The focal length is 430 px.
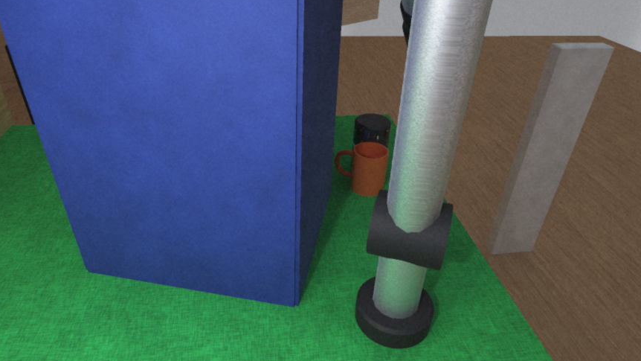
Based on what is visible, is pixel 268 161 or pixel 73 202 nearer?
pixel 268 161

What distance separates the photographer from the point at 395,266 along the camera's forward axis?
510 millimetres

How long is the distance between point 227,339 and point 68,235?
35.1 centimetres

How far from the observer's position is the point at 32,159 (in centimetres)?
90.2

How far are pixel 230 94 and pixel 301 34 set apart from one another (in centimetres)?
9.8

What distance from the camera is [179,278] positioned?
2.023 feet

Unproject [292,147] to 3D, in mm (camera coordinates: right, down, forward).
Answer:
(-30, -36, 467)

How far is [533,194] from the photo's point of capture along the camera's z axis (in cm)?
187.7

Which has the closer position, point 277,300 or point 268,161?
point 268,161

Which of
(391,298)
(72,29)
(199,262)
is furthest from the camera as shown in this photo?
(199,262)

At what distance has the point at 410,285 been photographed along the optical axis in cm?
52.2

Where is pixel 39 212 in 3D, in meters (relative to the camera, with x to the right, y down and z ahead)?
(-0.492, 0.056, 0.759)

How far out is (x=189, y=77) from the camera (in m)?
0.444

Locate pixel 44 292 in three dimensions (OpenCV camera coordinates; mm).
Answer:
(-389, 157, 612)

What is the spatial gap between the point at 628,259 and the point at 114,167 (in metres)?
2.333

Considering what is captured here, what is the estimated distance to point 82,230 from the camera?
599mm

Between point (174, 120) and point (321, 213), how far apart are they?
1.090 ft

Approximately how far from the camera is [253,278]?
58.9cm

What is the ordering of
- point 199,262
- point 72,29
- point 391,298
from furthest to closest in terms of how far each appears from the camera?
point 199,262 → point 391,298 → point 72,29

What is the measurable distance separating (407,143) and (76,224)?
46.7 cm

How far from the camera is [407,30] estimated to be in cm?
60.8

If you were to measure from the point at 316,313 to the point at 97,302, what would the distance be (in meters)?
0.304
